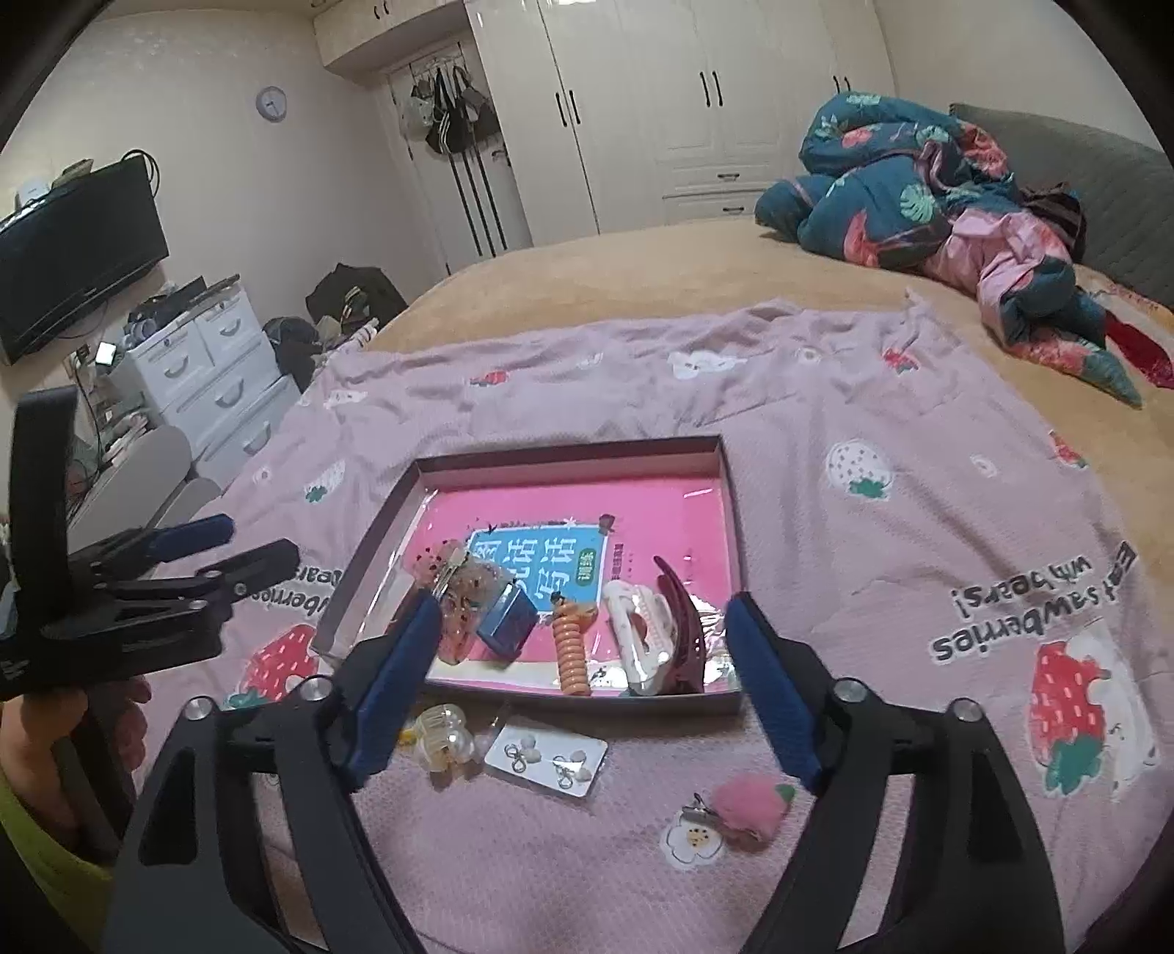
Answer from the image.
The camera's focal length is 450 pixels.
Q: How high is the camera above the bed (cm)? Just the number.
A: 25.9
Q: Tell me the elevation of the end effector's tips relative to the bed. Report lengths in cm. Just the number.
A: 14.8
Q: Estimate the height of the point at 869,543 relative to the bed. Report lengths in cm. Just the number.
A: 0.0
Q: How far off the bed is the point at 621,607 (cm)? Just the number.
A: 1.8
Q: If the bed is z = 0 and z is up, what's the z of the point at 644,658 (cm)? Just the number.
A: 1.7
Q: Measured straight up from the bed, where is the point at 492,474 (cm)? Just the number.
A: 0.0
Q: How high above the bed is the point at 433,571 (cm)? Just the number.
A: 2.2
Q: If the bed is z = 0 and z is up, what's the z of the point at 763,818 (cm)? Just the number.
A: 2.6
